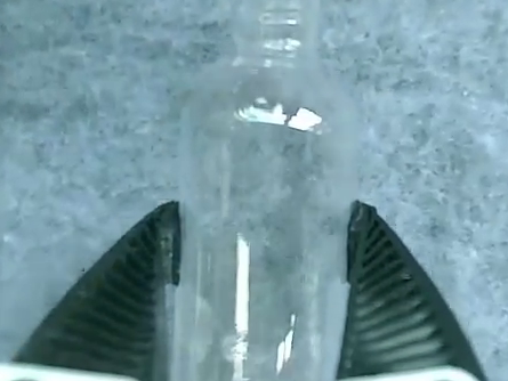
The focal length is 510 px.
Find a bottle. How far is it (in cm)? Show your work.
Pixel: (268, 130)
Endpoints: (180, 192), (354, 200)
Span in the image = √((354 − 180)² + (200 − 192)²) = 174 px
True span ≈ 4.4 cm
Depth = focal length × true span ÷ span in the image = 510 × 4.4 ÷ 174 = 12.9 cm
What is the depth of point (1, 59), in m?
0.130
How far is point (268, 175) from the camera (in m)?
0.129
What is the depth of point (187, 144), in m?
0.134
